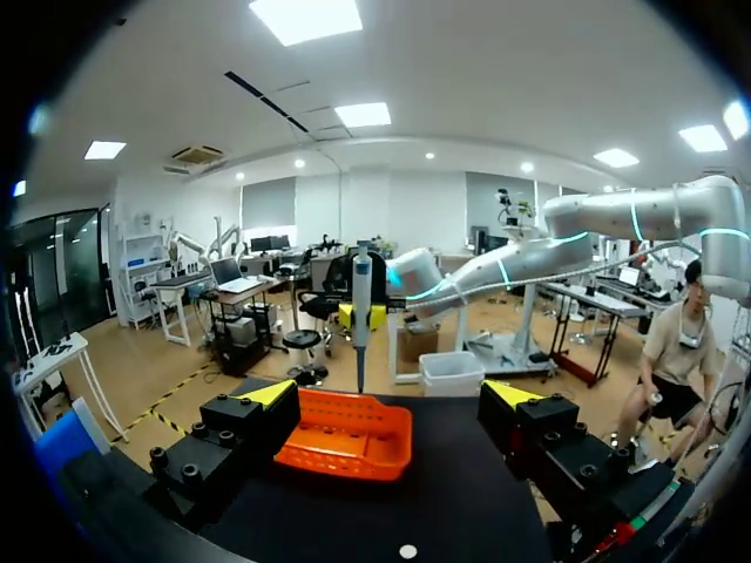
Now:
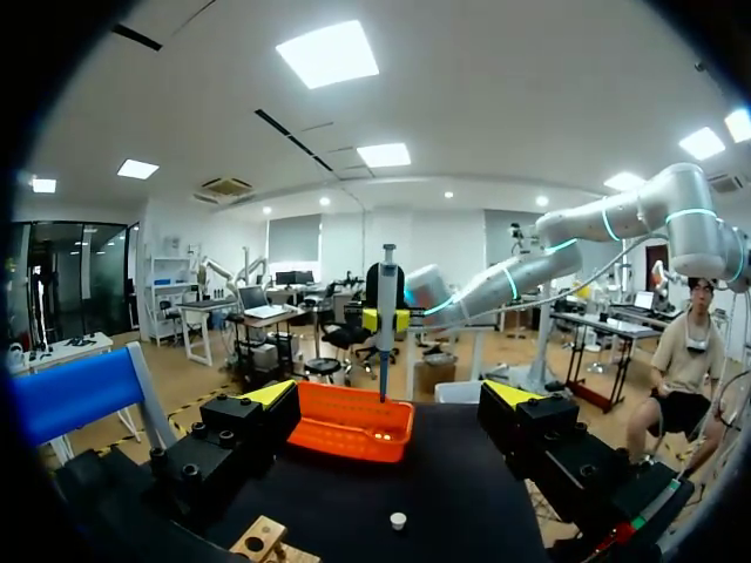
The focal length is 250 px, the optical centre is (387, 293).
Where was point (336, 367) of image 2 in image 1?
[315, 340]
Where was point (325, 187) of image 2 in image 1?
[300, 148]
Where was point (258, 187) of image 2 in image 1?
[230, 152]
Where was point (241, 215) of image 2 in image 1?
[213, 183]
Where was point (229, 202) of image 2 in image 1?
[200, 171]
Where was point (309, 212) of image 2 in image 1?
[283, 176]
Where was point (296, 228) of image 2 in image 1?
[270, 191]
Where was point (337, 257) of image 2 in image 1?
[313, 220]
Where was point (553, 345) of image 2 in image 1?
[535, 313]
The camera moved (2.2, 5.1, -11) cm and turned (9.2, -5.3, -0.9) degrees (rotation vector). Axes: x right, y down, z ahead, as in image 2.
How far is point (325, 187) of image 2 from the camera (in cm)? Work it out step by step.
Match in image 1: (300, 148)
Lens distortion: too large to triangulate
Depth by eye ≈ 375.4 cm
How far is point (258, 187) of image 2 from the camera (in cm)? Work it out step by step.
Match in image 1: (230, 152)
Lens distortion: too large to triangulate
Depth by eye ≈ 359.8 cm
